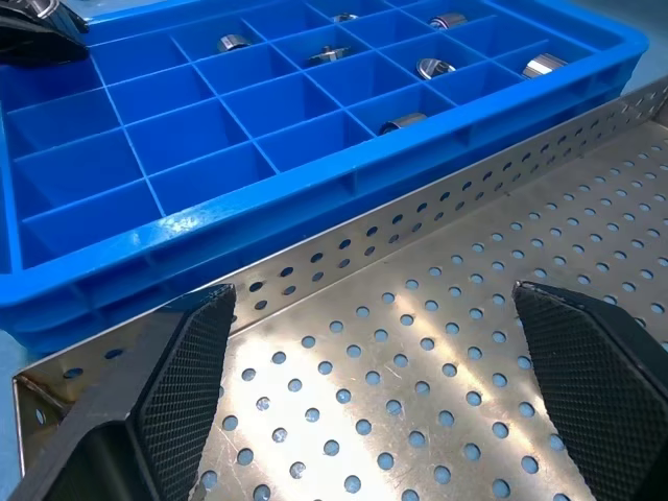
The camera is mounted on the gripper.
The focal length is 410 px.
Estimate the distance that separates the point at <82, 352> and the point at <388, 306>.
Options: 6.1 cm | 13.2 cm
13.2 cm
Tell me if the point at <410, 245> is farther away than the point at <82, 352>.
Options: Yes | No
Yes
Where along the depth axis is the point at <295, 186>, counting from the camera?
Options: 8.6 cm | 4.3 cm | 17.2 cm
17.2 cm
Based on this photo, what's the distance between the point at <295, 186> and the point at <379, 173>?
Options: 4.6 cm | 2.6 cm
4.6 cm
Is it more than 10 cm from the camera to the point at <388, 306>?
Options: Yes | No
Yes
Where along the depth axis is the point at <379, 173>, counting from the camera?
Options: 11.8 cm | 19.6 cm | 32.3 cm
19.6 cm
